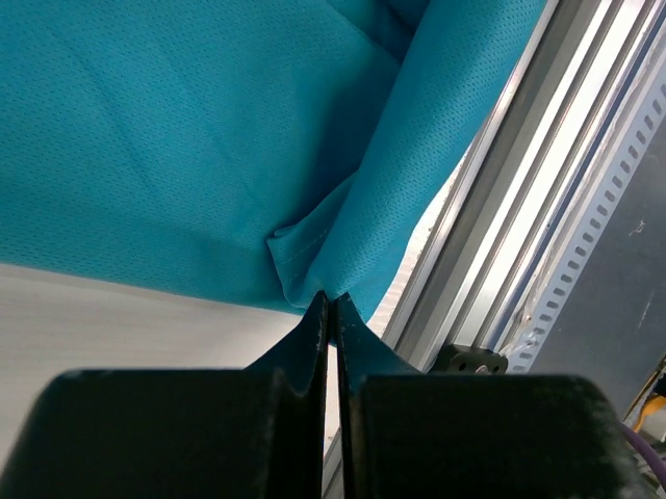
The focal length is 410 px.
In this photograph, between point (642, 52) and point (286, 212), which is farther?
point (642, 52)

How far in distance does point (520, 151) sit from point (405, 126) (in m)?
0.13

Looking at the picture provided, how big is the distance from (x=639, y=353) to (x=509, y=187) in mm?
364

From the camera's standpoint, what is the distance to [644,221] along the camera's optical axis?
340mm

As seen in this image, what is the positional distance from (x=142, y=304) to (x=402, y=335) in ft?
0.53

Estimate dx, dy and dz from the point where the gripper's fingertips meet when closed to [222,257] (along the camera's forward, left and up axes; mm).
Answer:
(2, 39, 13)

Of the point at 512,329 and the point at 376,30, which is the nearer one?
the point at 376,30

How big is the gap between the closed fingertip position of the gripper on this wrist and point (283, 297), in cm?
2.9

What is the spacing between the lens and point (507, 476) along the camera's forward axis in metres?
0.03

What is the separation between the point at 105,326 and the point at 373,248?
95 mm

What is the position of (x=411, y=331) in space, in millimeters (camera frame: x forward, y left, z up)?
(258, -48, -54)

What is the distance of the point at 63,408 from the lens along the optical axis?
3.5 centimetres

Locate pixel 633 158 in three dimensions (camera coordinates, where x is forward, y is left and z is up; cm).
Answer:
(29.2, -21.4, 6.1)

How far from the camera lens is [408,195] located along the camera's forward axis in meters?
0.14

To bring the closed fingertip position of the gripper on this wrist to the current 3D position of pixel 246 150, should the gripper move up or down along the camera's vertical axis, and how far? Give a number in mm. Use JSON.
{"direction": "up", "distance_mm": 50}

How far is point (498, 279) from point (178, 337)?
193 mm

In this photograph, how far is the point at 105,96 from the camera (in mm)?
114

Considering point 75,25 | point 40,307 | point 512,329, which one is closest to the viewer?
point 75,25

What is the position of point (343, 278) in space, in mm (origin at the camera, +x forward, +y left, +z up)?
(142, -3, -12)

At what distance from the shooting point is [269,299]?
16.8 centimetres

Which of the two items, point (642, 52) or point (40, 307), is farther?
point (642, 52)

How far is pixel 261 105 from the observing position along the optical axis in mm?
137

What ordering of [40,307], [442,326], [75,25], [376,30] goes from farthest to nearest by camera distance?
1. [442,326]
2. [376,30]
3. [40,307]
4. [75,25]

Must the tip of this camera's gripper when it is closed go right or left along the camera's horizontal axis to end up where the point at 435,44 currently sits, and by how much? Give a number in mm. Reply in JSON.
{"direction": "right", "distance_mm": 33}

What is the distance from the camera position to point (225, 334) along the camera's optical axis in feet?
0.55

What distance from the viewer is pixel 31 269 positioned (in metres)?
0.12
